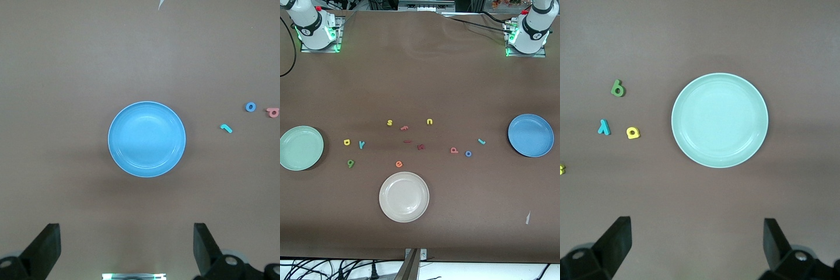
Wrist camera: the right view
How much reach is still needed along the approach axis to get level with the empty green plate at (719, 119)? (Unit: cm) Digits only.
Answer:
33.0
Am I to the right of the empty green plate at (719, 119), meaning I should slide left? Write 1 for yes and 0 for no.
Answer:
0
